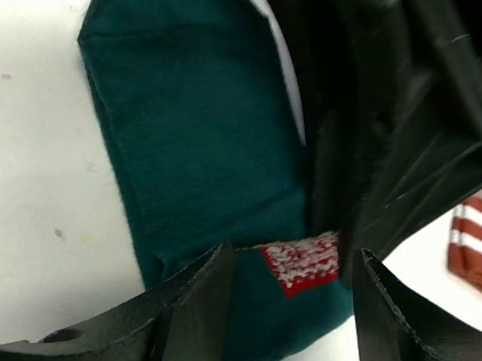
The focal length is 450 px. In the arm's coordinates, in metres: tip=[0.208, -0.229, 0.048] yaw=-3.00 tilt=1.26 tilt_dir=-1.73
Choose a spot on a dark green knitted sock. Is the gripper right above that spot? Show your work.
Dark green knitted sock: at (182, 64)
Going straight down, the gripper lands at: (259, 261)
Error right in the picture ≈ -0.031 m
Error up in the picture ≈ 0.074 m
Picture right, in the arm's axes = (cos(yaw), sin(yaw)) = (cos(-3.00), sin(-3.00)) = (-0.990, -0.141)
Picture up, in the arm's axes = (-sin(yaw), cos(yaw)) = (0.141, -0.990)
Move = error right × picture right + error up × picture up = -0.031 × (-0.990, -0.141) + 0.074 × (0.141, -0.990) = (0.041, -0.069) m
Target = tip + move = (0.208, -0.229) + (0.041, -0.069) = (0.249, -0.298) m
Length of the move = √(0.041² + (-0.069)²) = 0.080 m
Lined up (within 0.02 m)? 0.080 ≥ 0.02, so no
